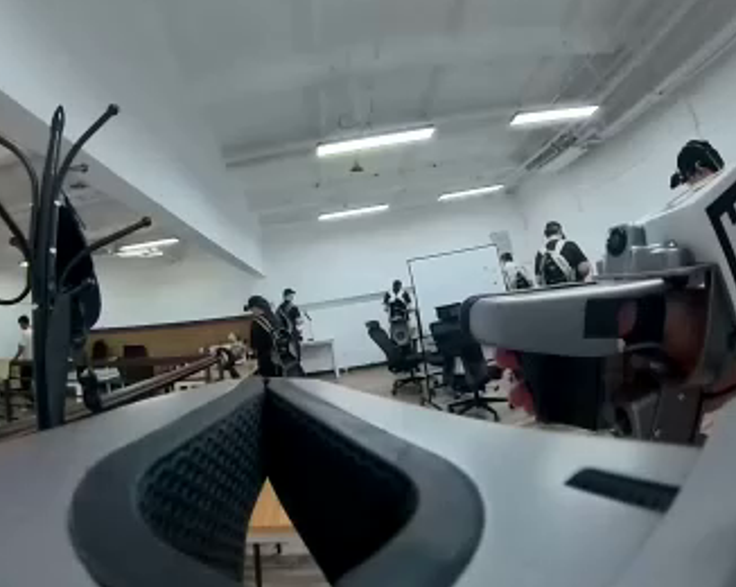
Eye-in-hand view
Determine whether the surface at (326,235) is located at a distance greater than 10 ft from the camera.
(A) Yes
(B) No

A

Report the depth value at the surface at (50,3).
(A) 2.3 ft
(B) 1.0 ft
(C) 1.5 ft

A

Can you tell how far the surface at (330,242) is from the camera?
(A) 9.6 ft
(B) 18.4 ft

B

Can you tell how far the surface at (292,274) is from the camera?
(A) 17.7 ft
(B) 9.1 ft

A

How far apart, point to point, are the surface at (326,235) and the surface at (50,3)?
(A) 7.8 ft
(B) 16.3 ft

B

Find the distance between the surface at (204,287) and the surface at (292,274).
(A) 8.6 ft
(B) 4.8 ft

B

